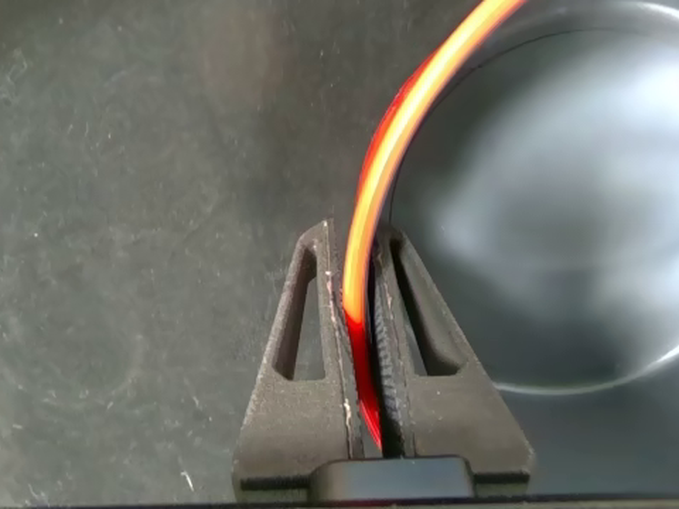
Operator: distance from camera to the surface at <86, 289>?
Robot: about 14.8 centimeters
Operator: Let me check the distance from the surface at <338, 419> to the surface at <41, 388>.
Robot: about 13.5 centimeters
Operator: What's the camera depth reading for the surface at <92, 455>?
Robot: about 16.8 centimeters
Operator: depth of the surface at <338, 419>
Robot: about 8.1 centimeters
